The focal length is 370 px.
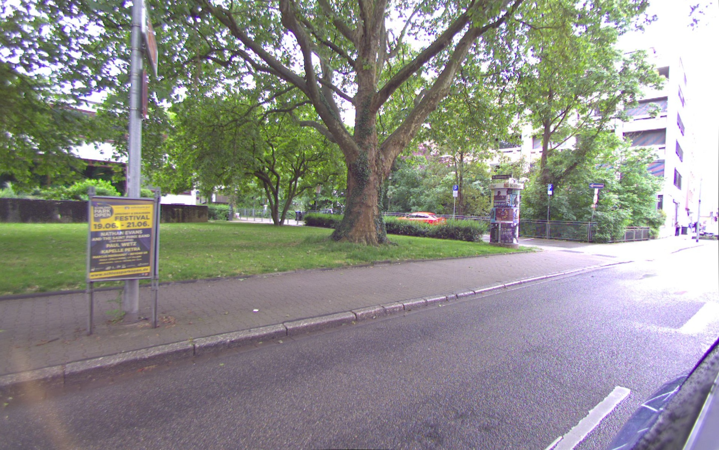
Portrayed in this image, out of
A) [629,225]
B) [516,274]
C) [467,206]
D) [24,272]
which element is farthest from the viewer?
[467,206]

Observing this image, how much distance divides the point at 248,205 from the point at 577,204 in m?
48.4

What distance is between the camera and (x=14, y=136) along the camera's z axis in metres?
12.8

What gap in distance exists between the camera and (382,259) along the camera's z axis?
10.1 m

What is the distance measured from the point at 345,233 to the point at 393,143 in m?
3.57

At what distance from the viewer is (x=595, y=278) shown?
977 centimetres

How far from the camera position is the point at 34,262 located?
7299 mm

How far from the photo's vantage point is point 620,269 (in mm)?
11530

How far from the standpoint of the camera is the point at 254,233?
1709cm

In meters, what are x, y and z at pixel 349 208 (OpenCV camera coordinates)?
(-0.17, -0.39, 12.34)

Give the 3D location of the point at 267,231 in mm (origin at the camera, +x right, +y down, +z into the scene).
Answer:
(-4420, 544, 18789)

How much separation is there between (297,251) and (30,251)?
654 centimetres

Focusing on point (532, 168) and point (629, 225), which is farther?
point (532, 168)

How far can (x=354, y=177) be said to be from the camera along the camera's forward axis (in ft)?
40.2

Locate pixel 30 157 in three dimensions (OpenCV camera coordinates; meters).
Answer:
(-11.79, -2.20, 13.50)

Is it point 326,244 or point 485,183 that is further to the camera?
point 485,183

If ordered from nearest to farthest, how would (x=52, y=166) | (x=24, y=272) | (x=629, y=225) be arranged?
(x=24, y=272) < (x=52, y=166) < (x=629, y=225)

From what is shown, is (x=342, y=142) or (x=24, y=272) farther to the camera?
(x=342, y=142)

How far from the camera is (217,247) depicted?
10.9 metres

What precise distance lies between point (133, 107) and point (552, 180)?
82.0 feet

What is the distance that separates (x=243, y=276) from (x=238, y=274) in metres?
0.14

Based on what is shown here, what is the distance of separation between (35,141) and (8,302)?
10765 mm

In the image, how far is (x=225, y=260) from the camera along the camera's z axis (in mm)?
8594
